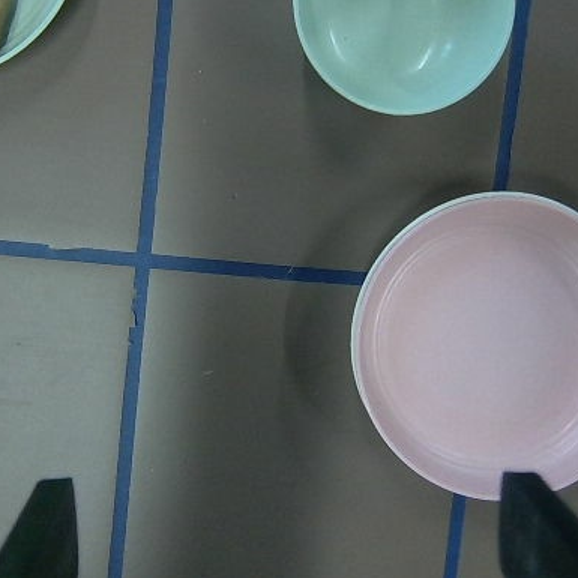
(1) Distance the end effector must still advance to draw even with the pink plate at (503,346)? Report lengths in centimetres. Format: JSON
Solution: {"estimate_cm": 32.8}
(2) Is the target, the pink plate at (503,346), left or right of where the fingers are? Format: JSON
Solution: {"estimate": "right"}
